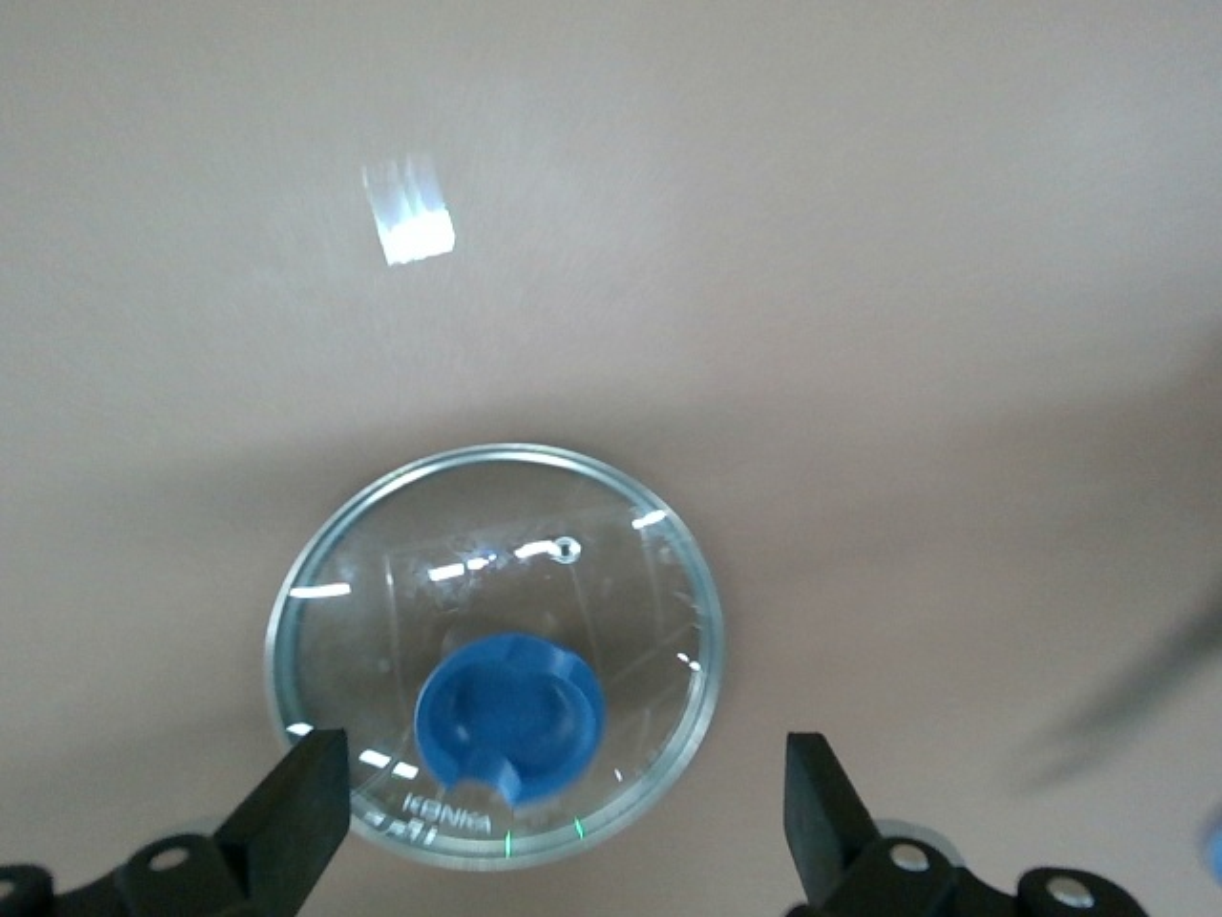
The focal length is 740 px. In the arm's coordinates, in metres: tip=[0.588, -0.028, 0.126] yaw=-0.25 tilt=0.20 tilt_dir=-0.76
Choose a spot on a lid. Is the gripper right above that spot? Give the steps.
Lid: pixel (497, 652)
Spot straight below the gripper: (532, 566)
Gap right in the image ~ -0.015 m
Gap up in the image ~ -0.017 m
Image right, in the arm's axes = (cos(yaw), sin(yaw)) = (cos(-0.25), sin(-0.25)) = (0.969, -0.247)
Image up, in the arm's axes = (-sin(yaw), cos(yaw)) = (0.247, 0.969)
Move = gap right * image right + gap up * image up = -0.015 * (0.969, -0.247) + (-0.017) * (0.247, 0.969) = (-0.019, -0.013) m
New position = tip + move = (0.588, -0.028) + (-0.019, -0.013) = (0.569, -0.041) m
Length of the move = sqrt((-0.019)**2 + (-0.013)**2) = 0.023 m
Lined up (within 0.02 m)? 0.023 >= 0.02, so no
